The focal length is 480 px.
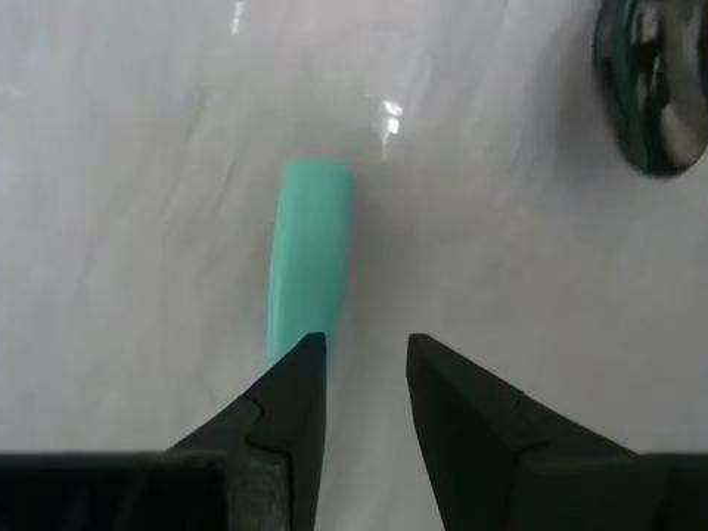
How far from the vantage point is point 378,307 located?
0.448 feet

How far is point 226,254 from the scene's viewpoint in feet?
0.43

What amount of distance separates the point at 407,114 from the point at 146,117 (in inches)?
2.66

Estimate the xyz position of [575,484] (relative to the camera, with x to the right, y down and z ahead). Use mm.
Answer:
(22, 22, 49)

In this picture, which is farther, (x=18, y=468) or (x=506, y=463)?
(x=506, y=463)

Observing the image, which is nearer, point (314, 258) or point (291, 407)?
point (291, 407)

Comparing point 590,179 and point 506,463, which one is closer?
point 506,463

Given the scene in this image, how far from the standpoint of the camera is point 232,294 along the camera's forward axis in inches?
5.23

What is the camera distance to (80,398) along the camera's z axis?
0.14 metres

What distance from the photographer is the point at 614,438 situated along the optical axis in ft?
0.50

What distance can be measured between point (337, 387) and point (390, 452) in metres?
0.03

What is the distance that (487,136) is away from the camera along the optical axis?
0.419ft

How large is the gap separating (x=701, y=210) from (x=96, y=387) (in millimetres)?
179

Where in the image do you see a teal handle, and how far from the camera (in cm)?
(310, 247), 11.6 cm

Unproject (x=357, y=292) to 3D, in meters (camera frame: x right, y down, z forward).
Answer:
(0.001, 0.008, 0.135)

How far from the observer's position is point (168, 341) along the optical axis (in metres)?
0.14

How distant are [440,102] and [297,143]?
3.8cm

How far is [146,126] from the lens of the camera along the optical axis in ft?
0.40
